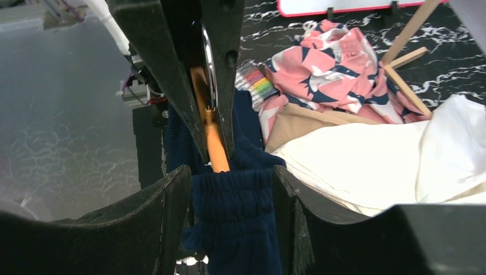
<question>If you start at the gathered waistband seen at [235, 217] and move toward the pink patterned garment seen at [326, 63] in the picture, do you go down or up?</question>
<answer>Up.</answer>
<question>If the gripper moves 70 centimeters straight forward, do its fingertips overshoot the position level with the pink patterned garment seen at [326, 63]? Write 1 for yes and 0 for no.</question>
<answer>1</answer>
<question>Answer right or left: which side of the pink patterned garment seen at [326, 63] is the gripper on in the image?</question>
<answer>Left.</answer>
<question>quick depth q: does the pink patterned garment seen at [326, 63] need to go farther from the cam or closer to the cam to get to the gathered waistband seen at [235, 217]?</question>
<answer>Closer.</answer>
